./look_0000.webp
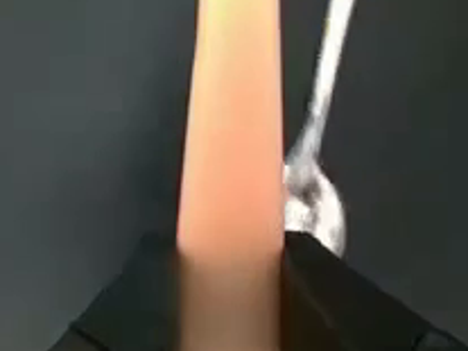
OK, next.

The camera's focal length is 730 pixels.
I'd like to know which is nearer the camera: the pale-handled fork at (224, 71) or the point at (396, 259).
the pale-handled fork at (224, 71)

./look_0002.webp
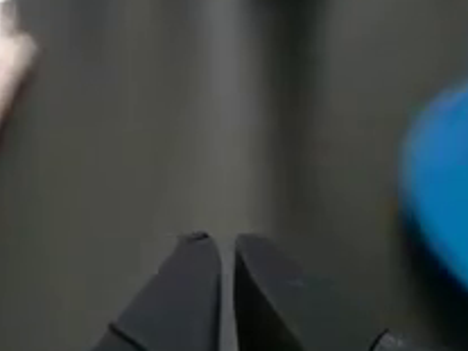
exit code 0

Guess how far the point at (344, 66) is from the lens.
474 mm

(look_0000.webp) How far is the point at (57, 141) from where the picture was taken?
252 mm

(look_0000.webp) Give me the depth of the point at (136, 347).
70 mm

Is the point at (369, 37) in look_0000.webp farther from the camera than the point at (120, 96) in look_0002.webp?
no

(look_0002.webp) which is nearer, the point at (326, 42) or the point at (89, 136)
the point at (89, 136)

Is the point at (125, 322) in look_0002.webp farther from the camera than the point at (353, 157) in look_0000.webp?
no

